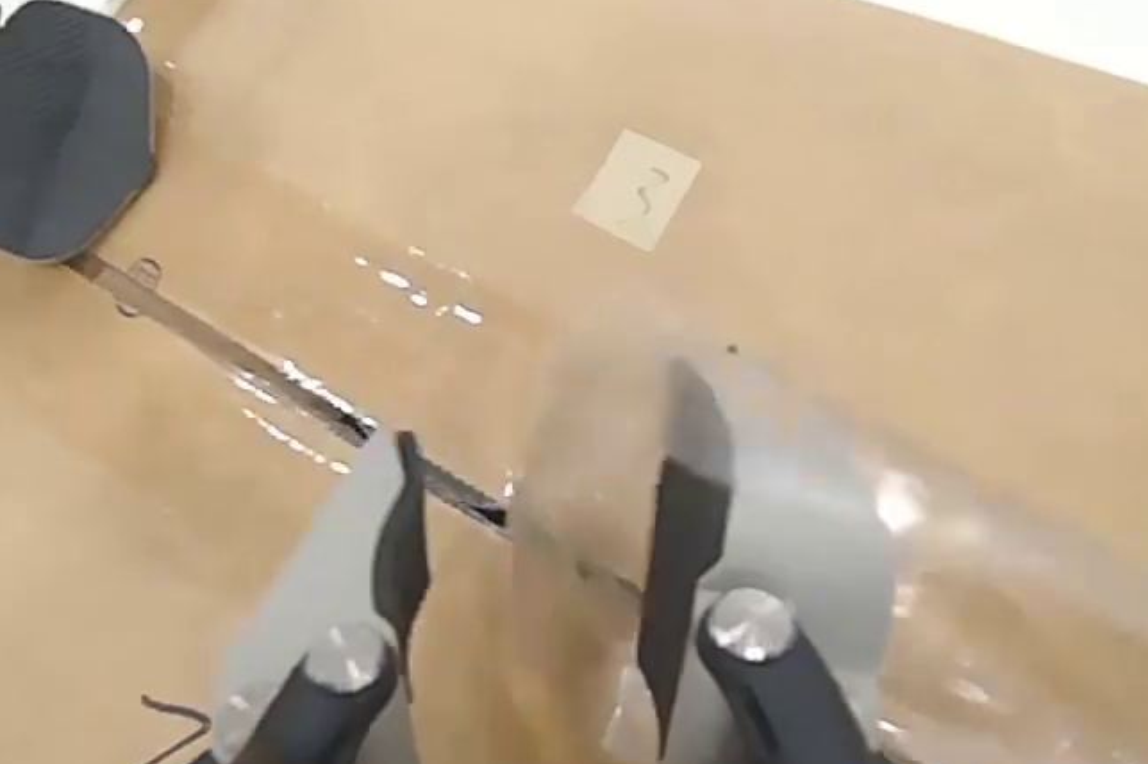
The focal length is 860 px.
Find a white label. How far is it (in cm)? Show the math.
Location: (641, 182)
Edge pixels: (610, 233), (662, 145)
Apparent span = sqrt((662 - 610)^2 + (233 - 145)^2) = 102 px
Physical span ≈ 2.1 cm
Distance from the camera = focal length * physical span / apparent span = 860 * 2.1 / 102 = 17.7 cm
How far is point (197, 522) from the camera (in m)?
0.17
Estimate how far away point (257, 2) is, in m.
0.21
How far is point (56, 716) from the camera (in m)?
0.16
